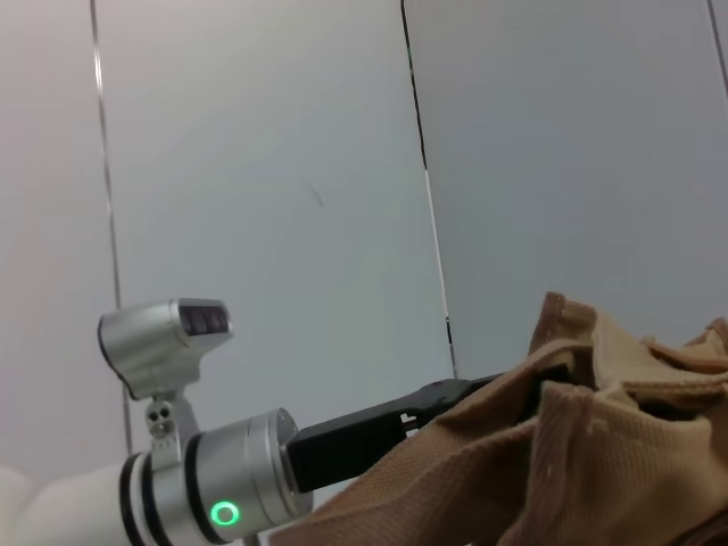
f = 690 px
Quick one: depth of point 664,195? 64.5 cm
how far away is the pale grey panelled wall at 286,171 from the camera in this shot 80.5 cm
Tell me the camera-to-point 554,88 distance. 74.6 cm
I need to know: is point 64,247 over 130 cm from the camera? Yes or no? No
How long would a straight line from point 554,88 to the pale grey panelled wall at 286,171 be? 31.3 cm
